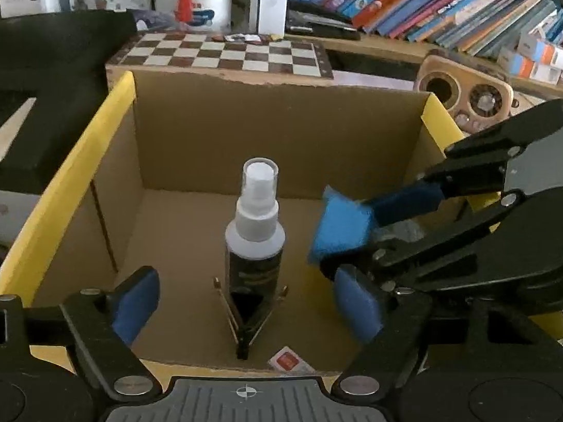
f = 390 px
I'd like to know the width of the bottle @ (253, 236). I need it in mm. Tell me briefly. About 32 mm.
The bottle @ (253, 236) is how far from the camera (mm)? Tell me briefly. The depth is 198 mm.
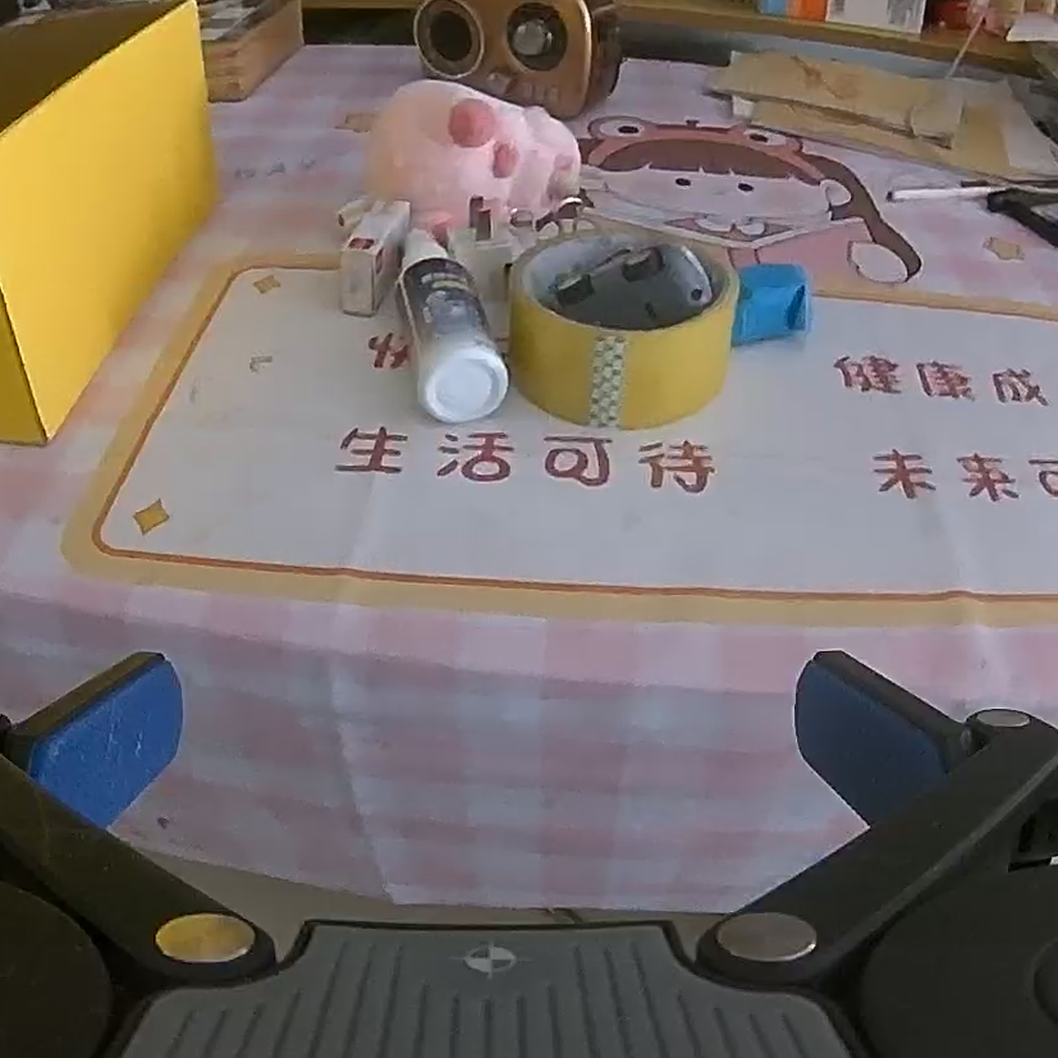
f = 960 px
The pink plush pig @ (444, 146) is how far from the camera (mm)? Tell me briefly. The depth is 422 mm.
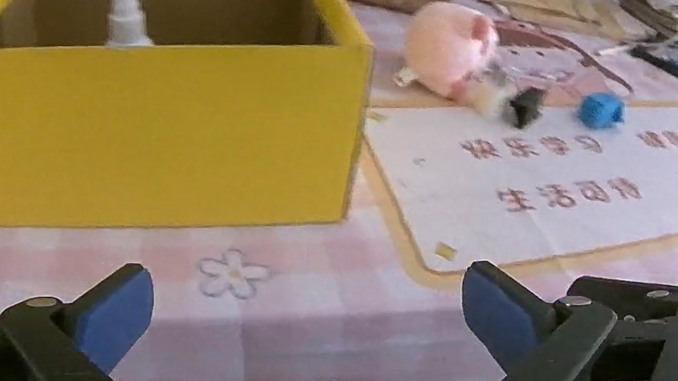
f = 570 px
The pink plush pig @ (450, 41) is how far from the camera (mm)? Tell me briefly. The depth is 478 mm.
